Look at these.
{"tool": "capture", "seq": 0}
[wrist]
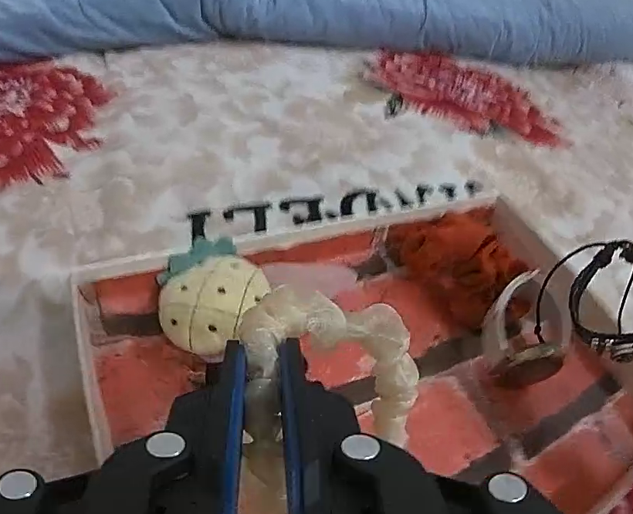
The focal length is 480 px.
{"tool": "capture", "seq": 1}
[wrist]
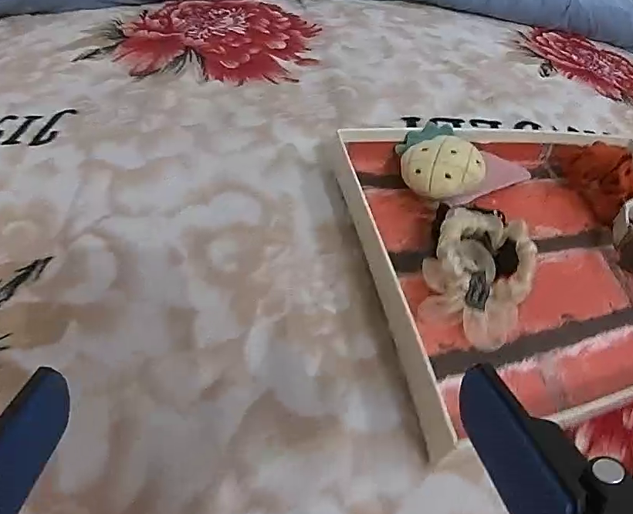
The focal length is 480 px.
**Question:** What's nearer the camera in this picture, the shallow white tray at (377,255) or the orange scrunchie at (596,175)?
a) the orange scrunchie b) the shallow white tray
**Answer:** b

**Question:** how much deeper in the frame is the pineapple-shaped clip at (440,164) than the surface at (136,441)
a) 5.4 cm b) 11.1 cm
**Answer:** b

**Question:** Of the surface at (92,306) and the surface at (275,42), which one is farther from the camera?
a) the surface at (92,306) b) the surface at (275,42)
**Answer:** b

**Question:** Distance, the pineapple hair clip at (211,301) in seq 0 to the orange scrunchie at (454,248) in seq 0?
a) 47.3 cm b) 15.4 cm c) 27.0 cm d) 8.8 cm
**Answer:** b

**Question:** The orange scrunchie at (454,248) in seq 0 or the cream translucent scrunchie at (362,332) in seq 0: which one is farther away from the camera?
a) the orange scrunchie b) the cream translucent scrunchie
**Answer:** a

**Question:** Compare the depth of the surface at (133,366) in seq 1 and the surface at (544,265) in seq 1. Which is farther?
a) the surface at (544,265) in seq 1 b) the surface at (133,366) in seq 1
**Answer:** a

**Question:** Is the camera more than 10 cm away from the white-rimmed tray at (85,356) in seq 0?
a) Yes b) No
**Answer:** a

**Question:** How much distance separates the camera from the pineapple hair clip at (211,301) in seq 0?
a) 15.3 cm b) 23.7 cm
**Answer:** b

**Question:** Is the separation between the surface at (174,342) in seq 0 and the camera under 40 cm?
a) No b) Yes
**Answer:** b

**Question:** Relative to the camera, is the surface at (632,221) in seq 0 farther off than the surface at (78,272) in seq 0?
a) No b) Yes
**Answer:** b

